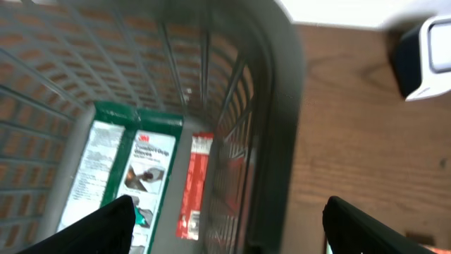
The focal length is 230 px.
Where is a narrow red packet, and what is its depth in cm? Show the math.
Position in the image: (187, 232)
Opposite edges: (186, 238), (202, 132)
Size in pixels = √((202 - 186)² + (238 - 132)²) = 107 px
True size ≈ 15.8 cm
Distance = focal length · true size / size in pixels = 230 · 15.8 / 107 = 34.0 cm
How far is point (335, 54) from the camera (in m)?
0.455
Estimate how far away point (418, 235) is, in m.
0.382
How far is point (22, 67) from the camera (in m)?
0.246
